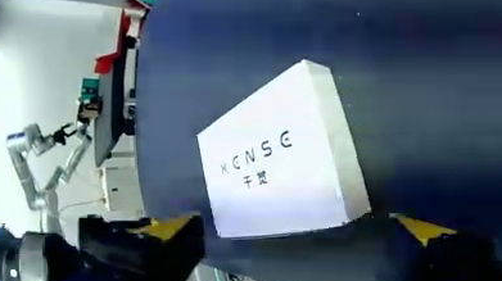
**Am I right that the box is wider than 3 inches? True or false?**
True

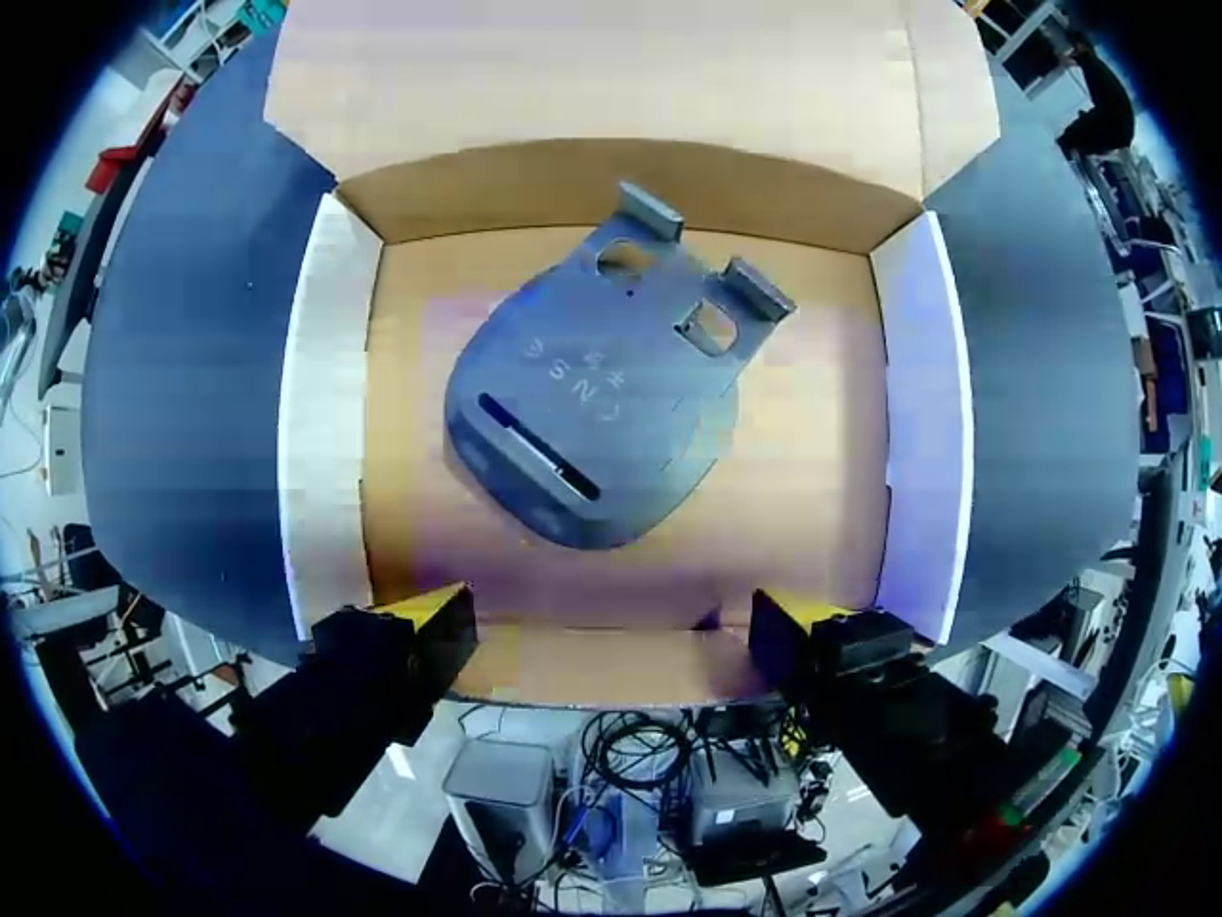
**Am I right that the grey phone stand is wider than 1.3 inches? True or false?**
True

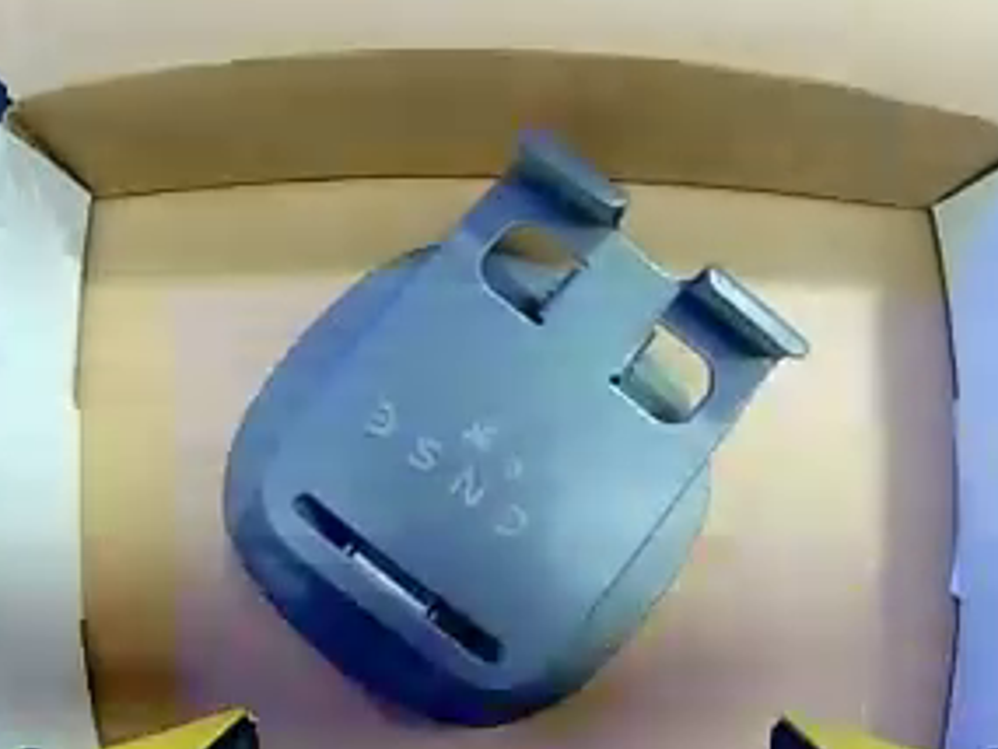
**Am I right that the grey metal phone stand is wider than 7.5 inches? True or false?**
False

